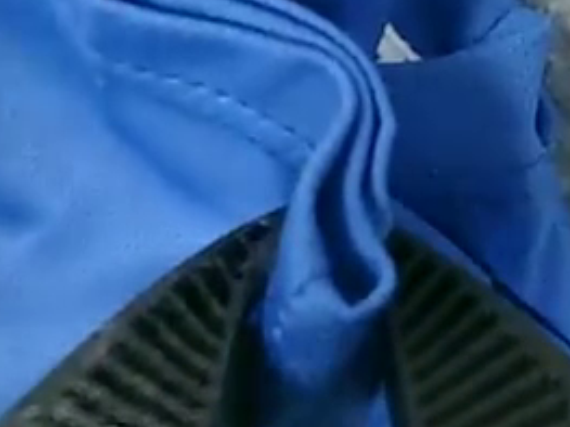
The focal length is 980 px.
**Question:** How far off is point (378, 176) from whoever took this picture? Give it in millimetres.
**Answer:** About 118 millimetres from the camera.

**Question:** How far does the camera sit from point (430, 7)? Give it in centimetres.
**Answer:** It's about 13.9 centimetres away.

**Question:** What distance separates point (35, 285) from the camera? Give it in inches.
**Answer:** About 5.9 inches.

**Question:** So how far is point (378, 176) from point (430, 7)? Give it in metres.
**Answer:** Roughly 0.035 metres in a straight line.

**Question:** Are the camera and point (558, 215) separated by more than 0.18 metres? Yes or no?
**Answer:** no

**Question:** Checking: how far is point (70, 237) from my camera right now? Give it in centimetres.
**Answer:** 14.7 centimetres or so.

